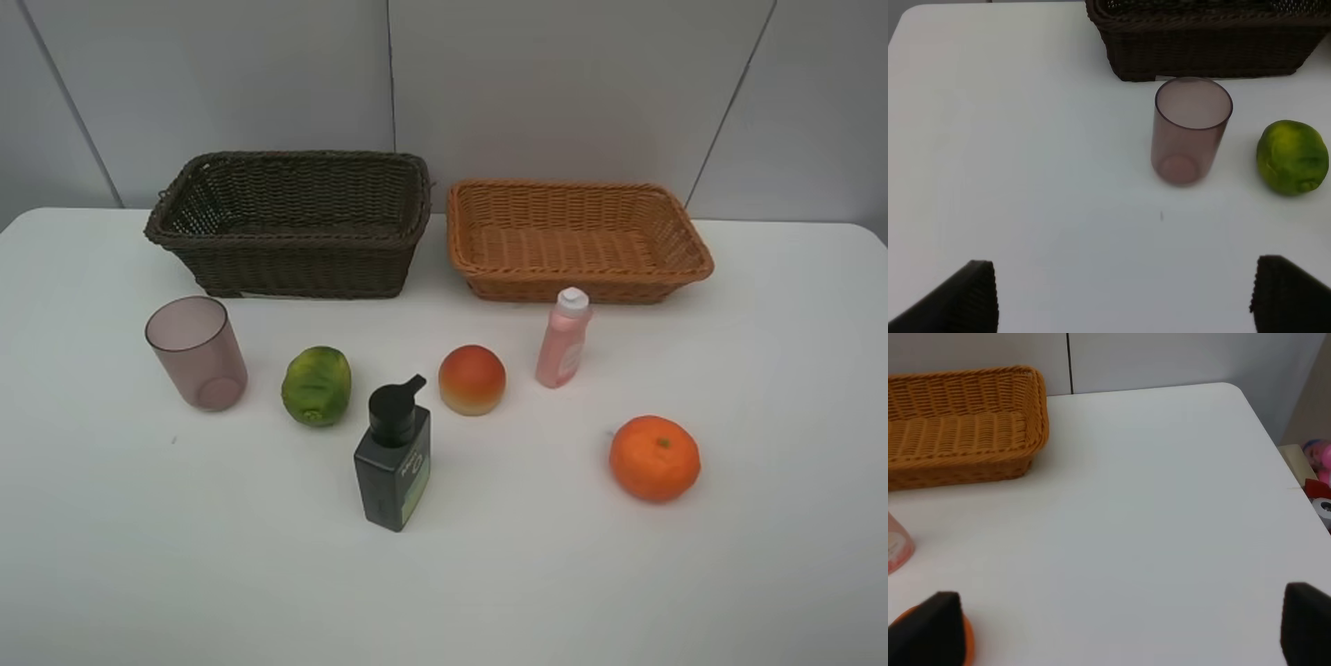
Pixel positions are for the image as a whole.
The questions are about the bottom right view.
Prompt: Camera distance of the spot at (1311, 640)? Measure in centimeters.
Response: 10.4 centimeters

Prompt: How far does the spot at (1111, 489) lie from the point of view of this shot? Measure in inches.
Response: 20.8 inches

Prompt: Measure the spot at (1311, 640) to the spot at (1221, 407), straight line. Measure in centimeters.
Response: 58.8 centimeters

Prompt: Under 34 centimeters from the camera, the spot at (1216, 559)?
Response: No

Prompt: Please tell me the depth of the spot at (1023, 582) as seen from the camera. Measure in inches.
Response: 17.2 inches

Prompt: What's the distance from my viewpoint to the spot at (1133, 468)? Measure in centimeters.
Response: 55.6 centimeters

